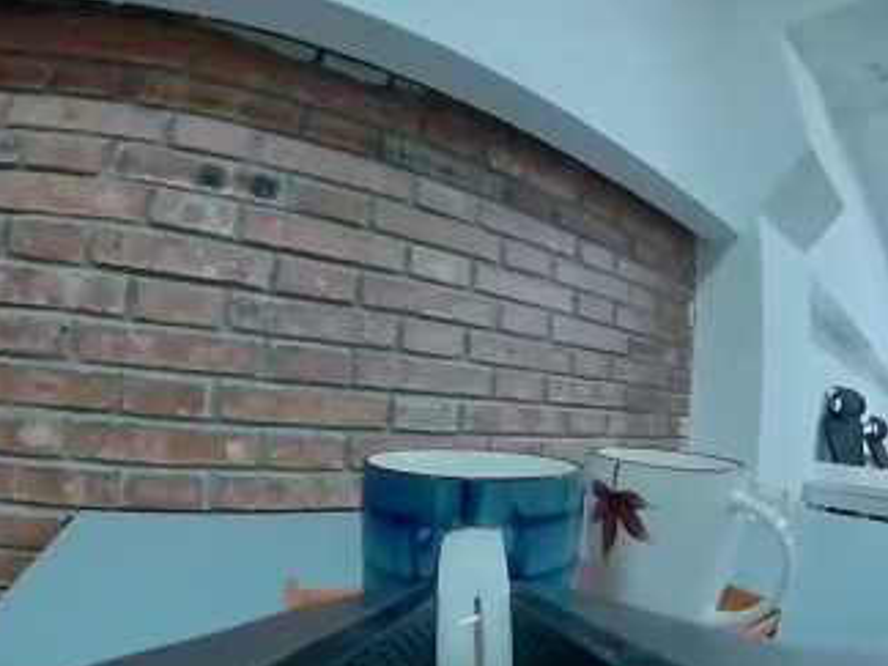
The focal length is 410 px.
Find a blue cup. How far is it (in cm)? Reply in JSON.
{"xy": [472, 516], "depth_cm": 11.2}
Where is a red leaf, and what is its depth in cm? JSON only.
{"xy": [618, 511], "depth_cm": 17.0}
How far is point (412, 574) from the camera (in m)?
0.11
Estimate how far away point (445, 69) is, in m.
0.52
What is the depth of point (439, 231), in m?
0.63
